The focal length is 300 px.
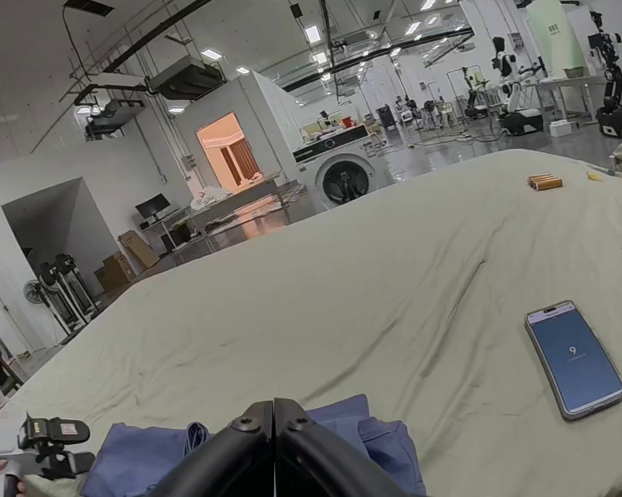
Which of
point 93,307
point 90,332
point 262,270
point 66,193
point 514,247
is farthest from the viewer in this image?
point 66,193

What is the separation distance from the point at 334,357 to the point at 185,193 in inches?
285.53

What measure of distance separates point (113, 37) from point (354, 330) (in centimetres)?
808.1

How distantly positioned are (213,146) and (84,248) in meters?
4.11

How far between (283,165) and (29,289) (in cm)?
592.5

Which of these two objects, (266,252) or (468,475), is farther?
(266,252)

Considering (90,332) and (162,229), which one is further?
(162,229)

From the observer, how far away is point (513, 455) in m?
0.18

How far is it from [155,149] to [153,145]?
0.11 metres

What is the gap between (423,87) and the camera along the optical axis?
298.00 inches

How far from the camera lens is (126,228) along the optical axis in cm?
549.9

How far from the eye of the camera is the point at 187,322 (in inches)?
28.21

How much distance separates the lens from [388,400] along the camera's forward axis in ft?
0.99

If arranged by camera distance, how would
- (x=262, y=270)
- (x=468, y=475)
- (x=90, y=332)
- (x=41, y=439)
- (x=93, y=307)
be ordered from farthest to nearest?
1. (x=93, y=307)
2. (x=90, y=332)
3. (x=262, y=270)
4. (x=41, y=439)
5. (x=468, y=475)

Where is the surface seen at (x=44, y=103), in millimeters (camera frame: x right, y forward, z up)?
(-6840, 5181, 4104)

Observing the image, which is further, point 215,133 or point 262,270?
point 215,133

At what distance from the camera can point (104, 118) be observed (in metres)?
5.15

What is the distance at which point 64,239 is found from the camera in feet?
17.13

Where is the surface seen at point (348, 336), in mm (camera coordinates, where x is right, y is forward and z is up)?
(58, 440, -132)

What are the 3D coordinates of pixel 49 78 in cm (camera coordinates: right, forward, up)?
(-600.3, 452.5, 429.8)

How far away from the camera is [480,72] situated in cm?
647.3

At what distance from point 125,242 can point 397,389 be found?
20.504ft

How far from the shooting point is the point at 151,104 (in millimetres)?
6073
